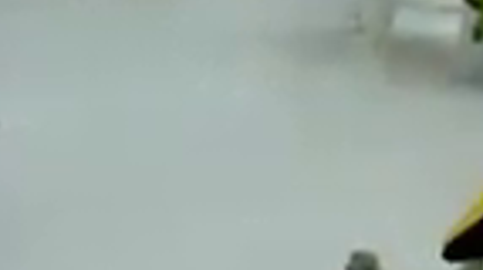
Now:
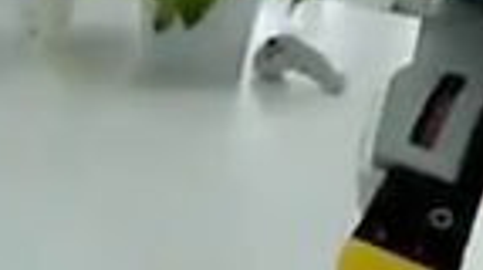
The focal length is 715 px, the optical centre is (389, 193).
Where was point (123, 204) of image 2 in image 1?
[445, 172]
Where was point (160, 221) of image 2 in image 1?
[477, 189]
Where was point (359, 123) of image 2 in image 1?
out of view
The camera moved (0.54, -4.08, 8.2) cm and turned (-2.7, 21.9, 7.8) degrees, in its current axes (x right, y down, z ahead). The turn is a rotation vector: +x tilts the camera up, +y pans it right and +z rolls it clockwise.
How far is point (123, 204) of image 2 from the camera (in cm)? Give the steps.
Same point in image 1: (445, 172)
Lens distortion: too large to triangulate
Depth by eye ≈ 44.9 cm
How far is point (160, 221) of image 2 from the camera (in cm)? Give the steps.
Same point in image 1: (477, 189)
Lens distortion: too large to triangulate
Depth by eye ≈ 43.7 cm
